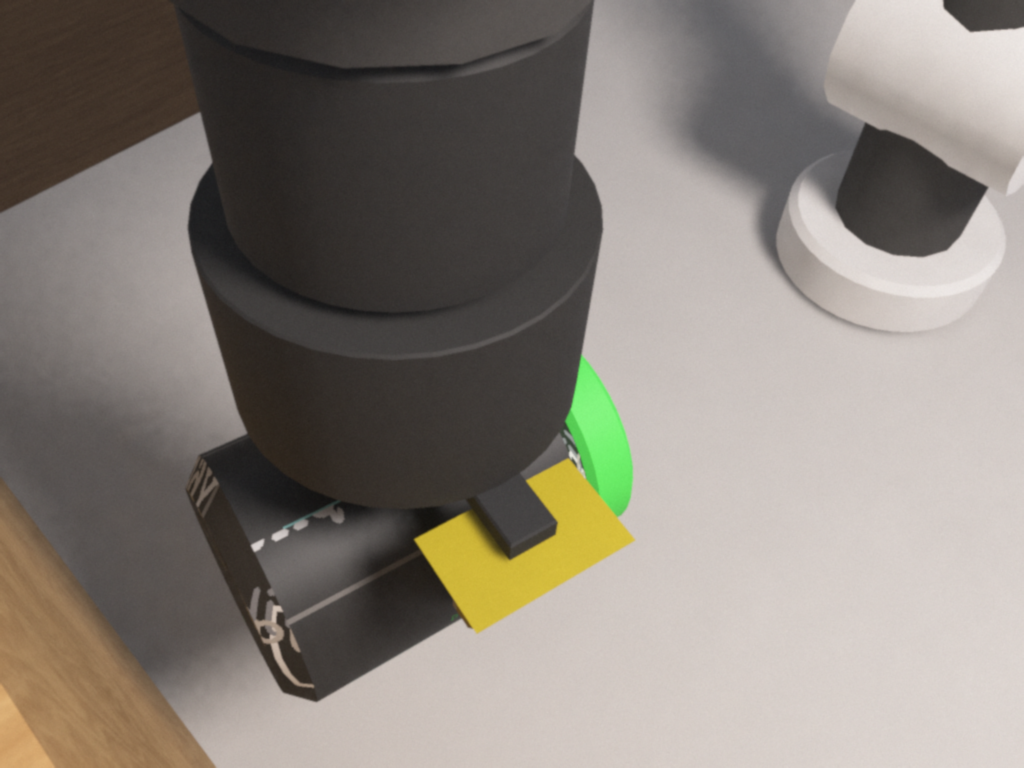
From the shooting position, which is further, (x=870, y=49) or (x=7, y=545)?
(x=870, y=49)

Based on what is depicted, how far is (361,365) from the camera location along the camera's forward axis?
5.81 inches

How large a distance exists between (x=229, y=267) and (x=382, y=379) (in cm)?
3.4

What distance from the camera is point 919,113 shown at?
39.4 cm

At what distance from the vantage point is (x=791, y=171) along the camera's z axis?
551 millimetres

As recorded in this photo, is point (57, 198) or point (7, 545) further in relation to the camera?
point (57, 198)

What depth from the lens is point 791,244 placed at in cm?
48.5

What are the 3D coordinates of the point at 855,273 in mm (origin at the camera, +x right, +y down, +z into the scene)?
(173, -56, 457)

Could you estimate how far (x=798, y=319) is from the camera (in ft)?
1.583

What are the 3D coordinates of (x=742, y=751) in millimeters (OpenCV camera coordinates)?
(90, 143, 353)

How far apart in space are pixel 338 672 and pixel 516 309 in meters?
0.109

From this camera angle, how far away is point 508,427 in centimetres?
17.2

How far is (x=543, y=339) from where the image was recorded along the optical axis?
159mm

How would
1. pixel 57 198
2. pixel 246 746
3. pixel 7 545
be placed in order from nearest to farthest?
pixel 7 545 < pixel 246 746 < pixel 57 198

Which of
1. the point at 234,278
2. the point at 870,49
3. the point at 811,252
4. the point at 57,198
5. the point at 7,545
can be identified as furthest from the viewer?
the point at 57,198

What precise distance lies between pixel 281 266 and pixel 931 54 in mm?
335

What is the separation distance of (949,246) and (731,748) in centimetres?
27.5

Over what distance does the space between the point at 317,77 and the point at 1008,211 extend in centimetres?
52.7

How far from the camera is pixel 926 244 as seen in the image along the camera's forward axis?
45.4 cm

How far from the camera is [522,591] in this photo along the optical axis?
0.178 m

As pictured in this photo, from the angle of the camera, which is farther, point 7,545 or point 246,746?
point 246,746

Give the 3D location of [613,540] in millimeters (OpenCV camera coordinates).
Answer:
(21, 32, 187)

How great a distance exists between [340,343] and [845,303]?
0.381 meters
